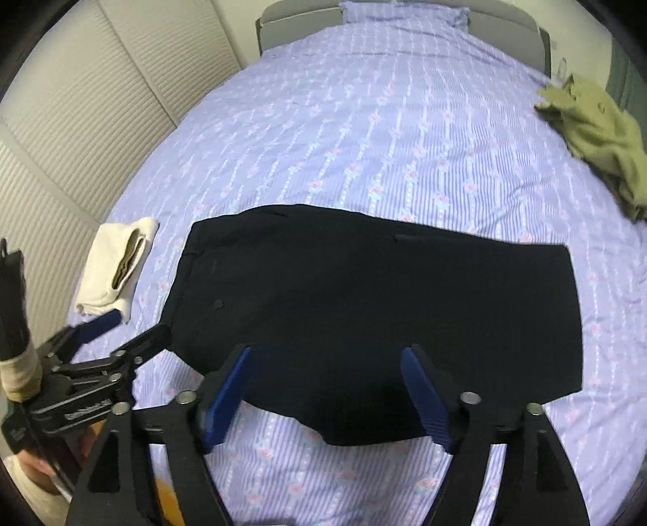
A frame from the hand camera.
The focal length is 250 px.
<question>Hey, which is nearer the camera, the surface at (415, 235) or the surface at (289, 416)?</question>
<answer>the surface at (289, 416)</answer>
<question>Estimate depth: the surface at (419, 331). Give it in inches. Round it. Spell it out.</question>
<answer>ten inches</answer>
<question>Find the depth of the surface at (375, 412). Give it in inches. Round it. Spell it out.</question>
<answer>nine inches</answer>
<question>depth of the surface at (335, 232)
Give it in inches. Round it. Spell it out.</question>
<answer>thirteen inches</answer>
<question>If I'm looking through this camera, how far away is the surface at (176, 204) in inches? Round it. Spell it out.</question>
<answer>nineteen inches</answer>
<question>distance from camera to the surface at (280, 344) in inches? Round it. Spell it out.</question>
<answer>eleven inches</answer>
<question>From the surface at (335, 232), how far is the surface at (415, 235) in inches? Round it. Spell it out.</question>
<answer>four inches</answer>
